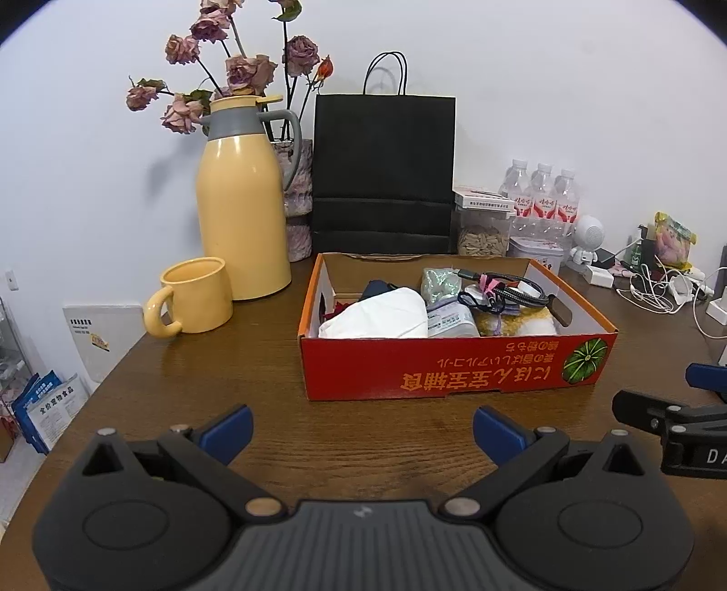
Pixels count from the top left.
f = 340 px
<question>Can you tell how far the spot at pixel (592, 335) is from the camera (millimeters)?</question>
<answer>284 mm.</answer>
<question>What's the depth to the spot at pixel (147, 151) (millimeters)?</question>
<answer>619 mm.</answer>
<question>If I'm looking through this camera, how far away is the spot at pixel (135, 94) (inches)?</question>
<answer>15.5 in.</answer>
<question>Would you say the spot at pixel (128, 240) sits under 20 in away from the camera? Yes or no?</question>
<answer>No.</answer>
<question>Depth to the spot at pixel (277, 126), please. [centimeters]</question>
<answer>55.8 cm.</answer>
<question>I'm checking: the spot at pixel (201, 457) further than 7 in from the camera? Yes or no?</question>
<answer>No.</answer>
